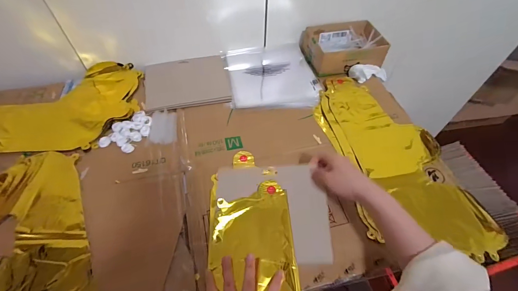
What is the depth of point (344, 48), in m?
0.674
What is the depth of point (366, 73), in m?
0.670
